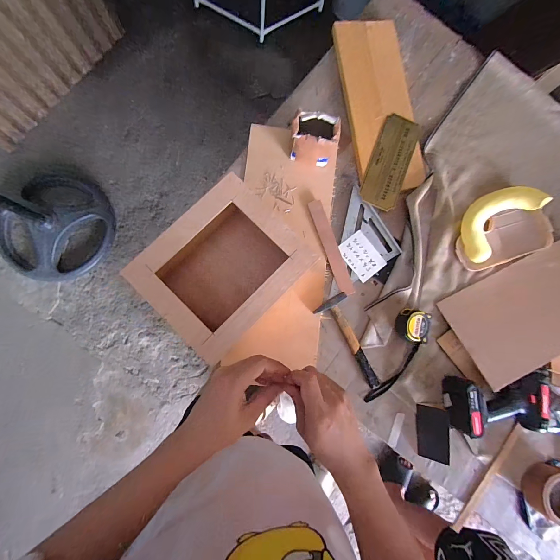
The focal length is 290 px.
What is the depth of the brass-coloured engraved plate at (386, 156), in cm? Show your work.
Edge pixels: (404, 118), (374, 207)
Actual span across the line of sight ≈ 21.0 cm
Span in pixels = sqrt((404 - 374)^2 + (207 - 118)^2) = 94 px
Distance = focal length * actual span / span in pixels = 290 * 21.0 / 94 = 64.8 cm
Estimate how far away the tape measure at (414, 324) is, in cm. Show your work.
Edge pixels: (394, 326), (430, 326)
Actual span across the line of sight ≈ 7.6 cm
Span in pixels = 430 - 394 = 36 px
Distance = focal length * actual span / span in pixels = 290 * 7.6 / 36 = 61.2 cm
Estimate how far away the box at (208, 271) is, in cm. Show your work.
Edge pixels: (176, 220), (314, 364)
Actual span across the line of sight ≈ 36.8 cm
Span in pixels = sqrt((314 - 176)^2 + (364 - 220)^2) = 199 px
Distance = focal length * actual span / span in pixels = 290 * 36.8 / 199 = 53.6 cm
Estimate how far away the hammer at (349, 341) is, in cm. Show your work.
Edge pixels: (323, 302), (380, 382)
Actual span across the line of sight ≈ 20.4 cm
Span in pixels = sqrt((380 - 323)^2 + (382 - 302)^2) = 98 px
Distance = focal length * actual span / span in pixels = 290 * 20.4 / 98 = 60.4 cm
